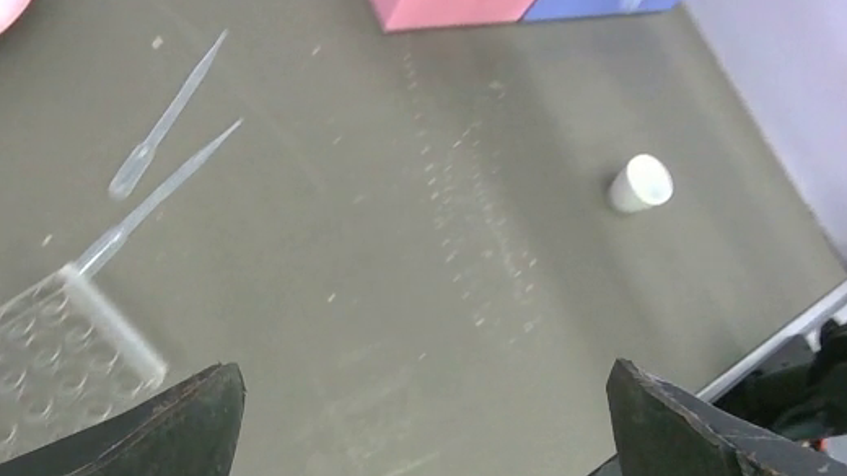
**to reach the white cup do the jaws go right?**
yes

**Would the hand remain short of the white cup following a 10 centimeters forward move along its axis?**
yes

